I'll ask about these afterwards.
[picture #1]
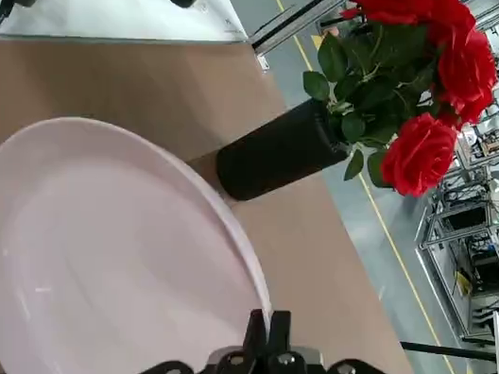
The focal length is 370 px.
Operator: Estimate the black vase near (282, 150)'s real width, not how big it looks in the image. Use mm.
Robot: 91 mm
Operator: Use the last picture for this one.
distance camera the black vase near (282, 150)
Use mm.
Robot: 501 mm
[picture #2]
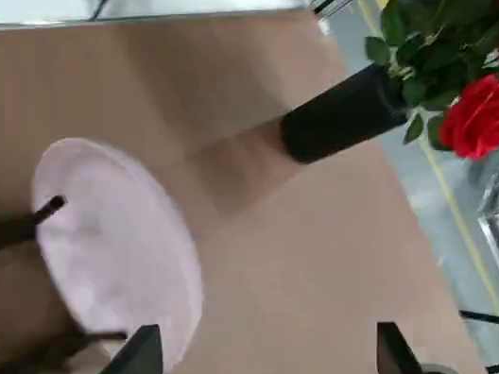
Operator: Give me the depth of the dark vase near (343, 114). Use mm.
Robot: 524 mm
